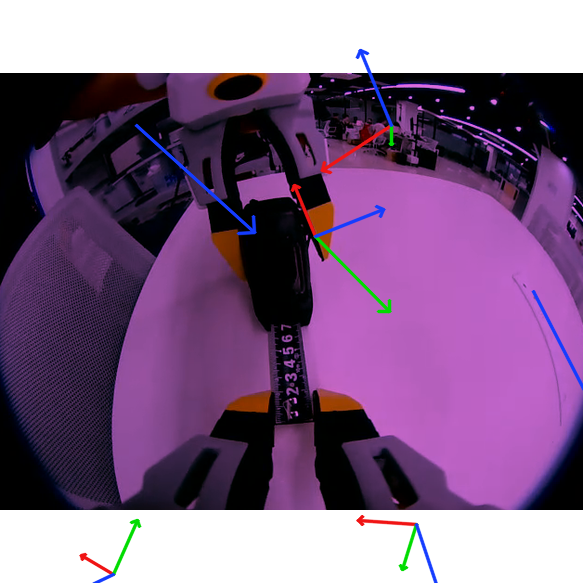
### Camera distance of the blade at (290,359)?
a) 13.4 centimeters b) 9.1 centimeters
a

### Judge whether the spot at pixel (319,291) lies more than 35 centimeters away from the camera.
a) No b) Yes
a

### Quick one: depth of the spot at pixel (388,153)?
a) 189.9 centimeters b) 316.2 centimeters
b

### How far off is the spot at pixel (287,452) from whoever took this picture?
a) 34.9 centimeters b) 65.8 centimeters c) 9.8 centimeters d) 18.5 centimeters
c

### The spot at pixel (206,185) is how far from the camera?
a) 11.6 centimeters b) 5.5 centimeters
a

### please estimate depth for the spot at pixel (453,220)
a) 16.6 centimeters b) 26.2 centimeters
b

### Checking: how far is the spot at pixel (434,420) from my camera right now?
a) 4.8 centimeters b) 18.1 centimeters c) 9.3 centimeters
c

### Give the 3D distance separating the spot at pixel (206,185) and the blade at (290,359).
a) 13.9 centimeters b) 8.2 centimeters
a

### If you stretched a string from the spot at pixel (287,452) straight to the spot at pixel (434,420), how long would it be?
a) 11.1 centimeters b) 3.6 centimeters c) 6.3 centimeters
a

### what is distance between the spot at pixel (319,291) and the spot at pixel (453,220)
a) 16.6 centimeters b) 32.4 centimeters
b

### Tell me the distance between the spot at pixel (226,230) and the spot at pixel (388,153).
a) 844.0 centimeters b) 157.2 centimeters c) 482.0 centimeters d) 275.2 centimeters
c

